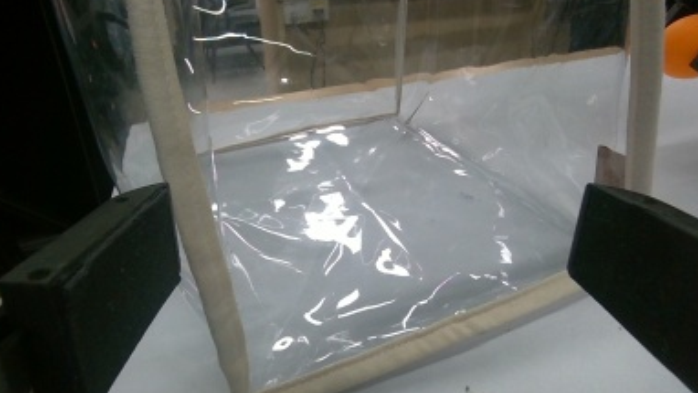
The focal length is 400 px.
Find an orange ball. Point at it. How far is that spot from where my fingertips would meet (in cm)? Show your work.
Where the fingertips would meet: at (366, 197), depth ≈ 11.2 cm
Orange ball: at (693, 30), depth ≈ 25.1 cm
Forward = object depth − fingertip depth = 25.1 − 11.2 = 13.9 cm
Right of the fingertips ≈ 22.0 cm
Down from the fingertips ≈ -10.4 cm
Straight-line distance = √(forward² + right² + down²) = √(13.9² + 22.0² + (-10.4)²) = 28.0 cm
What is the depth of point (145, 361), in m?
0.170
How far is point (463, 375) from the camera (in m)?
0.156
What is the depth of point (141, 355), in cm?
17.2
